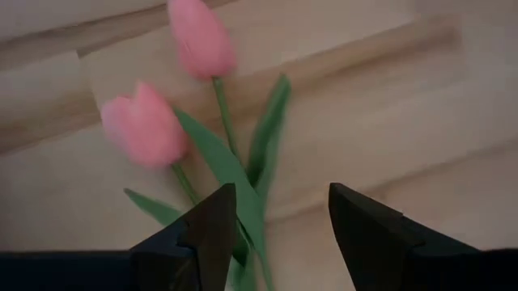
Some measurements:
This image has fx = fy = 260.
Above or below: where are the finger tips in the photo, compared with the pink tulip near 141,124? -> below
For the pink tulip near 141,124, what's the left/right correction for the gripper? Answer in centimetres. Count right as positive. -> -7.4
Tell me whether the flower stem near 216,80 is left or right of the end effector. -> left
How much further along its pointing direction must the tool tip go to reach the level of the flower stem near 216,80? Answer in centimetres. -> 6.8
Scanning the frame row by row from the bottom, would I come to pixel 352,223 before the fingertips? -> yes
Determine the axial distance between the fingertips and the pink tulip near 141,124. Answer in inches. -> 1.5
